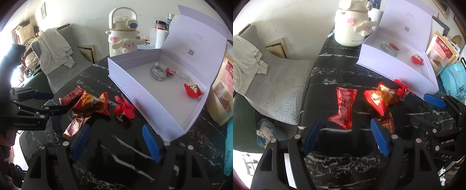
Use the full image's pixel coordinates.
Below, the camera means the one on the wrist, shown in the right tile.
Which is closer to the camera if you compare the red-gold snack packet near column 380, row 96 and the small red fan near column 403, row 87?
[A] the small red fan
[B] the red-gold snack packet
[B] the red-gold snack packet
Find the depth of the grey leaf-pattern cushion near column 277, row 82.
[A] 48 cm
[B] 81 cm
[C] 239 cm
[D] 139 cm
[A] 48 cm
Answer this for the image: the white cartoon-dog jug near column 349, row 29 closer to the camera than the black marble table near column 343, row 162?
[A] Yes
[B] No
[B] No
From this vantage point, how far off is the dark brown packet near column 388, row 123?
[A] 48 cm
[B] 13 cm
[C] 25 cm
[B] 13 cm
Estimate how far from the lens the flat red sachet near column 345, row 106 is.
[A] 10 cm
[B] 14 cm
[B] 14 cm
